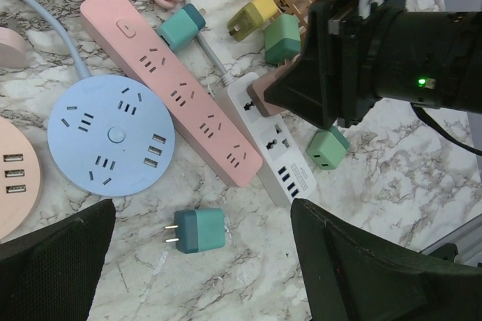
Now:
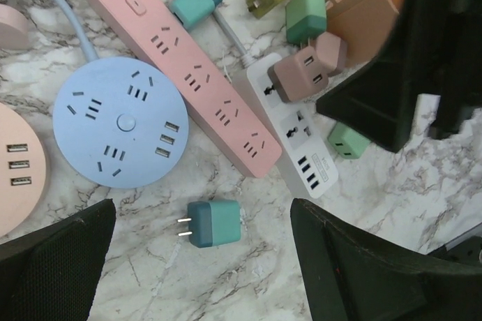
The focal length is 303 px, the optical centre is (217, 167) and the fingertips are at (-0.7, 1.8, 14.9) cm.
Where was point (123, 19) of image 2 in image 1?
[114, 41]
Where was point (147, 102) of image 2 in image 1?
[136, 116]
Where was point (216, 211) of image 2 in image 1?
[201, 219]
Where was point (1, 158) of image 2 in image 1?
out of view
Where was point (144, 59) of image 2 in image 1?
[133, 77]
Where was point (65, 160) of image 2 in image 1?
[59, 169]
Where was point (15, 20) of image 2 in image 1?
[15, 41]
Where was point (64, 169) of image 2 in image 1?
[57, 179]
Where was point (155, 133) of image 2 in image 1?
[144, 145]
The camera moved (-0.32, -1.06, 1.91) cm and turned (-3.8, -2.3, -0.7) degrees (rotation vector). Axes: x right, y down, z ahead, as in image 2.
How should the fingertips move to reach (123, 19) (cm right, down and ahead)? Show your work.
Same point in image 1: (114, 41)
Lens distortion: small
With the camera's turn undone = (114, 41) rotated by (3.8, 2.3, 0.7) degrees = (126, 17)
Parallax in x = 126 - 123 = 3 px, too small to triangulate
Depth ≈ 24.7 cm
Right of the camera ≈ -7.8 cm
Down from the camera ≈ -12.2 cm
Offset = (right, down, depth) - fingertips = (-7.8, -12.2, 24.7) - (-0.7, 1.8, 14.9) = (-7.1, -14.0, 9.8) cm
Between the fingers? no
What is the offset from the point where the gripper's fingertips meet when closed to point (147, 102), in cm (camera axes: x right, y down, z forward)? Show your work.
Same point in image 1: (136, 116)
Lens distortion: small
With the camera's turn undone = (136, 116) rotated by (3.8, 2.3, 0.7) degrees = (149, 95)
Parallax in y = 95 - 102 = -7 px, too small to triangulate
Depth ≈ 25.4 cm
Right of the camera = (x - centre x) × depth / focal length = (147 - 217) × 25.4 / 303 = -5.9 cm
Down from the camera = (y - centre y) × depth / focal length = (102 - 167) × 25.4 / 303 = -5.4 cm
Offset = (right, down, depth) - fingertips = (-5.9, -5.4, 25.4) - (-0.7, 1.8, 14.9) = (-5.2, -7.2, 10.5) cm
Between the fingers? no
